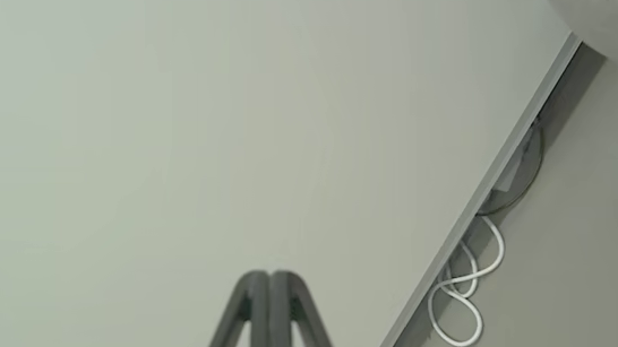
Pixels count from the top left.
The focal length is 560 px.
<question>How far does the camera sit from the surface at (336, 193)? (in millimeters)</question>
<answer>The depth is 782 millimeters.</answer>
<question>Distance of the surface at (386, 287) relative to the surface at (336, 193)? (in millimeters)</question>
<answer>They're about 188 millimeters apart.</answer>
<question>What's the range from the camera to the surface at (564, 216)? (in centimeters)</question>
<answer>The camera is 74.7 centimeters from the surface at (564, 216).</answer>
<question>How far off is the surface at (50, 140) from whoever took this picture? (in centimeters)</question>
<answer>It's 69.3 centimeters away.</answer>
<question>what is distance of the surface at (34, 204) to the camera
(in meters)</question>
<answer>I'd estimate 0.721 meters.</answer>
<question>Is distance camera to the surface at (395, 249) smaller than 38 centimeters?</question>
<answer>Nope</answer>
